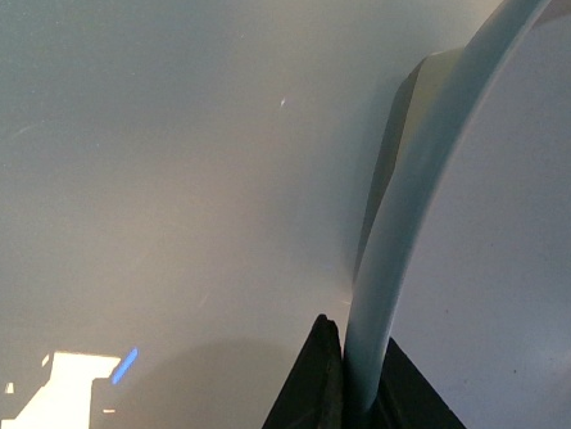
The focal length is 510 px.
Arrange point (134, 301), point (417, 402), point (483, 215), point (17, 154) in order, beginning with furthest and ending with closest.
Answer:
point (134, 301) > point (17, 154) > point (483, 215) > point (417, 402)

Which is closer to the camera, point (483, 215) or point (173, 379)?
point (483, 215)

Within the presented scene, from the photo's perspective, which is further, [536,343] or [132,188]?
[132,188]

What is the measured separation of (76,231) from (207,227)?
0.087m

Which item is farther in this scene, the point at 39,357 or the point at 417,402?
the point at 39,357

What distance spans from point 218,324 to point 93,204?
0.399ft

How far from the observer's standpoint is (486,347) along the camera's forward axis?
0.443 ft

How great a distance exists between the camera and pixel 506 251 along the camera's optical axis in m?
0.129

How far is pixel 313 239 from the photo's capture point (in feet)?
1.365

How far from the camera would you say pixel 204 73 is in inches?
14.07

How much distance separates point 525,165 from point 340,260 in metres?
0.312

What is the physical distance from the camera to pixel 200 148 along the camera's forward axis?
35.7 centimetres

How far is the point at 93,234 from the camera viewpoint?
0.314 m

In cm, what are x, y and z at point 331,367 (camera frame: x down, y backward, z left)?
(2.4, -8.0, -0.7)

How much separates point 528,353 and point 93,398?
26.4 centimetres

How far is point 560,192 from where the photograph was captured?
135 millimetres

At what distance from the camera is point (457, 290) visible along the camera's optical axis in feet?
0.405

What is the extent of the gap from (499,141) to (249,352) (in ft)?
0.985

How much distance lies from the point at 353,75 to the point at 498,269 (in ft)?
1.102

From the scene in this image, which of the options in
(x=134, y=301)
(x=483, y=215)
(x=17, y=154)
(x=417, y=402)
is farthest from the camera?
(x=134, y=301)

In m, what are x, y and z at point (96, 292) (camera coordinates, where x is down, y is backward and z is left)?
(0.048, -0.316, 0.116)

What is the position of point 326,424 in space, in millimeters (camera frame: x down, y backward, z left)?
(29, -71, -6)

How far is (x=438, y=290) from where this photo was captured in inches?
4.73
